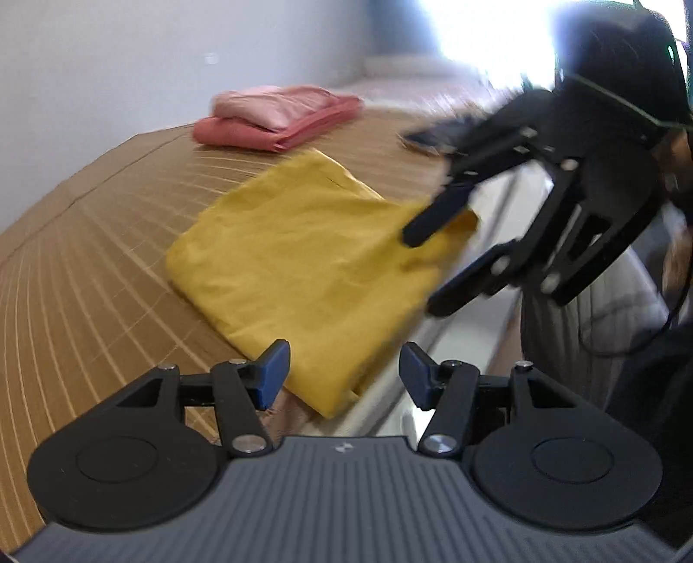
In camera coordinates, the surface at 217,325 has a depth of 212 millimeters.
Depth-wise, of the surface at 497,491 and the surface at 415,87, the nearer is the surface at 497,491.
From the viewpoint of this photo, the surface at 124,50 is 1118 millimeters away.
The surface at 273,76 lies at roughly 2016 millimeters from the camera.
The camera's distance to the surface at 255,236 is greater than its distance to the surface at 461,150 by 97 millimeters.
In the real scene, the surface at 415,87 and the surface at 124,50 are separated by 2013 millimeters, point to point.
